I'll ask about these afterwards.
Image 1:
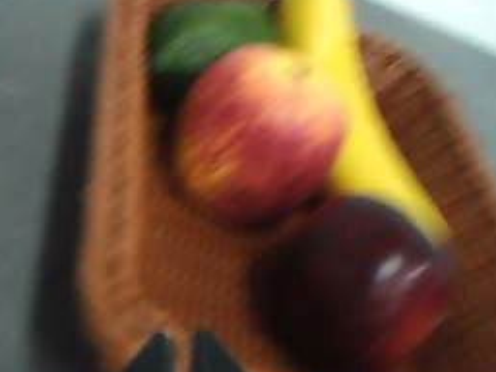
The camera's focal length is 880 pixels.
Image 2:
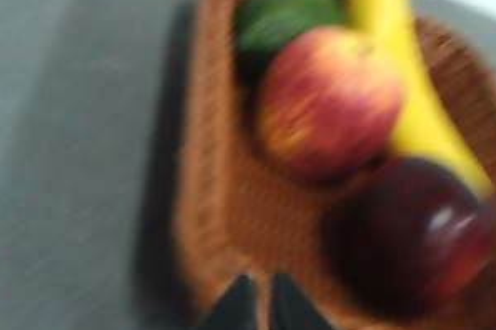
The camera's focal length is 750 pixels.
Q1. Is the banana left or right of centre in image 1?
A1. Right

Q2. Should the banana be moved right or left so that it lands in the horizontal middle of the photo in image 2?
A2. Left

